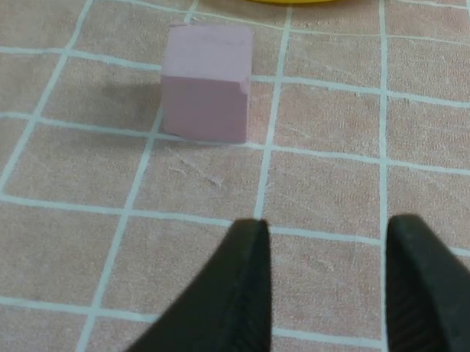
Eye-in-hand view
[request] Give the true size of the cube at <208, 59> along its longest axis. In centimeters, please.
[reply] Around 4.8 centimeters
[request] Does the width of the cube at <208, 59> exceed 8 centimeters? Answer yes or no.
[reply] No
